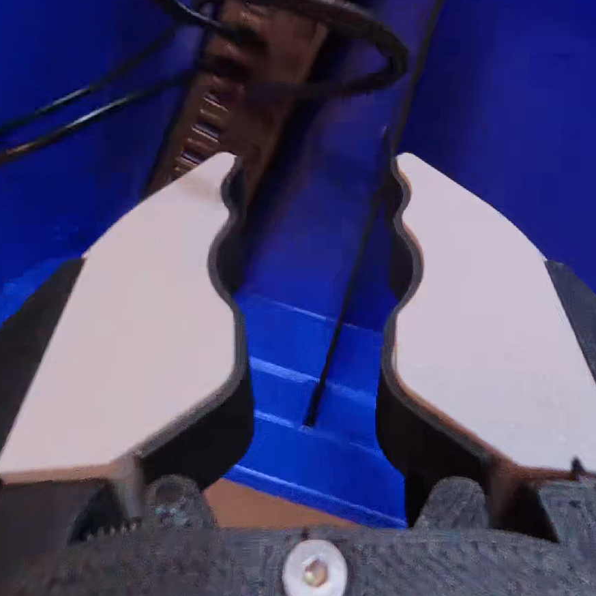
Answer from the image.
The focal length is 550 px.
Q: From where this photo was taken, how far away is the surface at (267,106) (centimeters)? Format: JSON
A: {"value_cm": 21.2}
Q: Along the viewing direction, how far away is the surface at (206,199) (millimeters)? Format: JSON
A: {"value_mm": 107}
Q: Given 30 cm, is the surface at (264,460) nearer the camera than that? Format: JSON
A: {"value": true}
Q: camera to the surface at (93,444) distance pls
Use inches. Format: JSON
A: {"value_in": 2.7}
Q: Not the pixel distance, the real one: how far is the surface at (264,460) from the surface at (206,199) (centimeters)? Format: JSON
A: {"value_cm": 10.7}
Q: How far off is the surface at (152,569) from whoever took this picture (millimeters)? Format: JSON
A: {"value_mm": 56}
